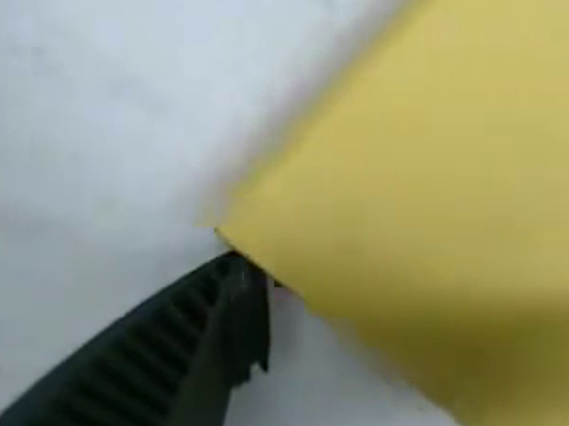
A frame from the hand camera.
Input: What's the range from the camera to the flat yellow triangle seen at 474,169? Give it in centimeters.
Output: Around 11.4 cm.
Input: what's the real distance the spot at pixel 297,171 to the spot at pixel 440,286
Give it in centimeters.
Output: Around 2.7 cm.
Input: Compute the depth of the spot at pixel 440,286 in camera coordinates. Give it in centimeters.
Output: Around 12.2 cm.
Input: Please determine how far apart the flat yellow triangle seen at 474,169 and the spot at pixel 275,331 are. Give it in centimeters.
Output: Around 3.9 cm.
Input: Give me the depth of the spot at pixel 134,411. Give it in centimeters.
Output: Around 9.7 cm.
Input: How far off is the spot at pixel 179,169 from whoever took this picture? Give it in centimeters.
Output: Around 11.9 cm.
Input: what is distance between the spot at pixel 511,288 and the spot at pixel 513,30
Give it in centimeters.
Output: Around 3.8 cm.
